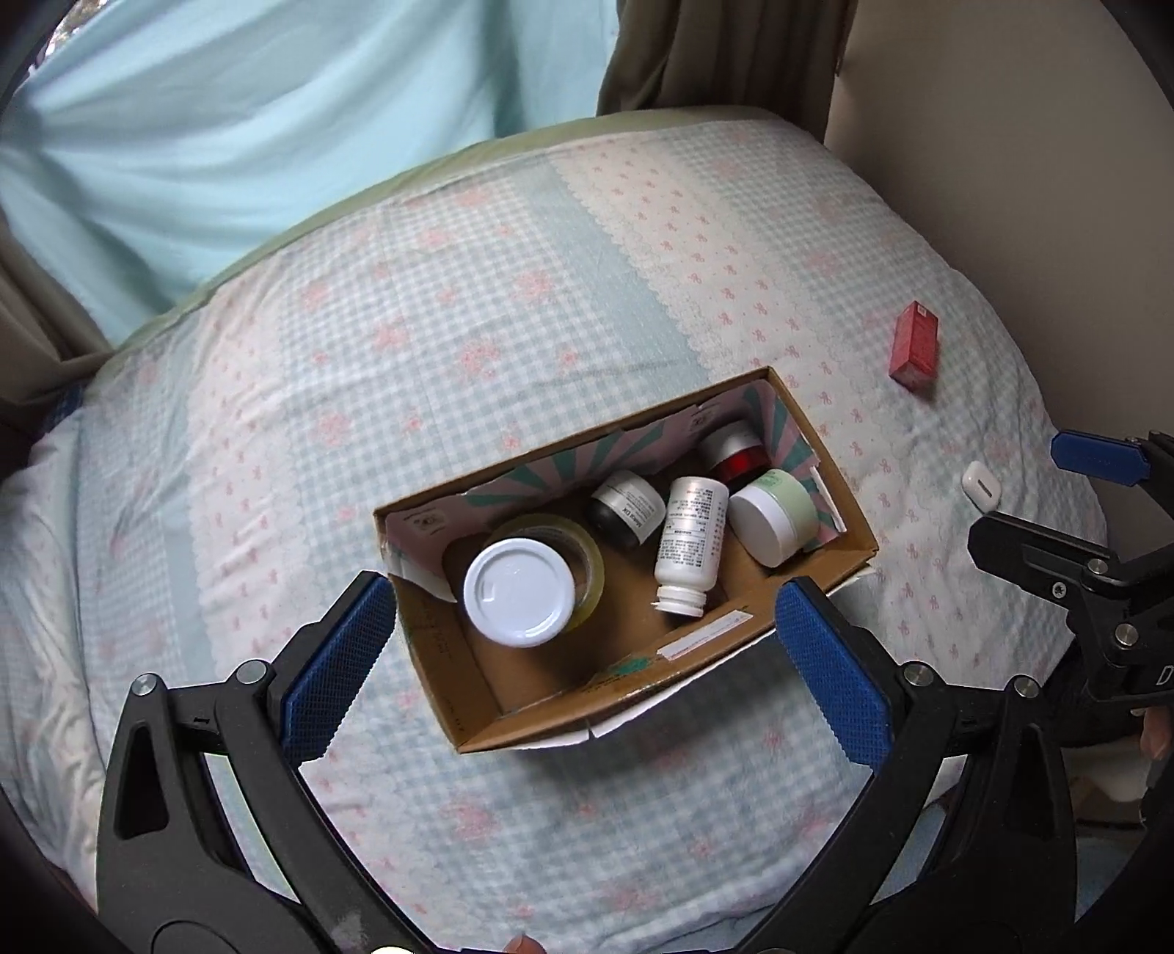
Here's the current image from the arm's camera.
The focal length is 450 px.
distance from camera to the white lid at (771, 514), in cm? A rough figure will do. 31 cm
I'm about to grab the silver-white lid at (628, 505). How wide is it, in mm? 35 mm
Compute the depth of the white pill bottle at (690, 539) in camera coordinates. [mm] 323 mm
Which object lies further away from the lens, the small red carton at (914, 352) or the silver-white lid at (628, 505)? the small red carton
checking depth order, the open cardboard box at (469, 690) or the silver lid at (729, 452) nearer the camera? the open cardboard box
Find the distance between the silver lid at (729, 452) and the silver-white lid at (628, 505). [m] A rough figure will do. 0.09 m
